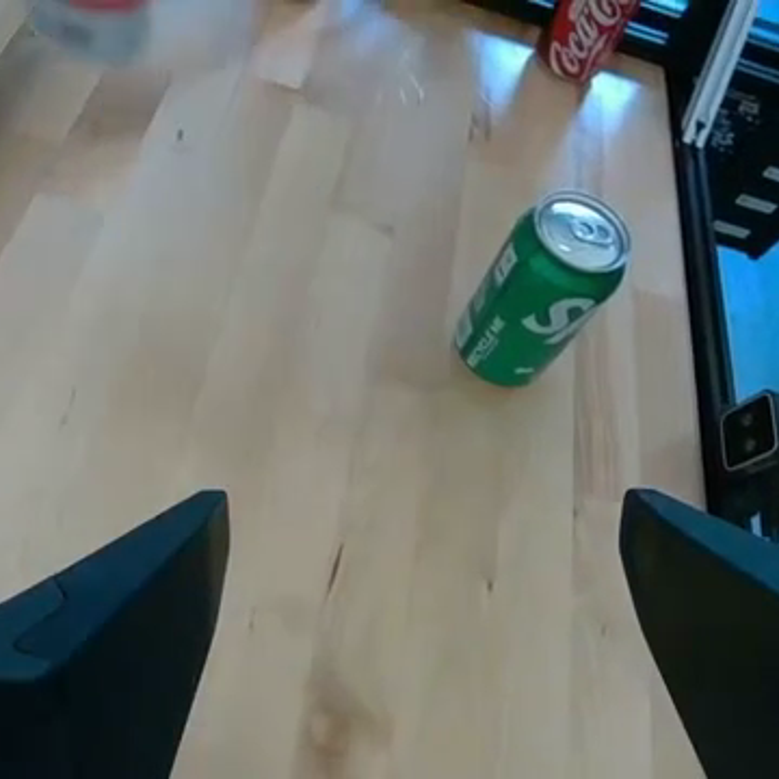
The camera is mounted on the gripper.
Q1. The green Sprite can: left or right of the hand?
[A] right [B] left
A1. [A]

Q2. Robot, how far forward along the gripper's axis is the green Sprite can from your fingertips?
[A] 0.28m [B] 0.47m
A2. [A]

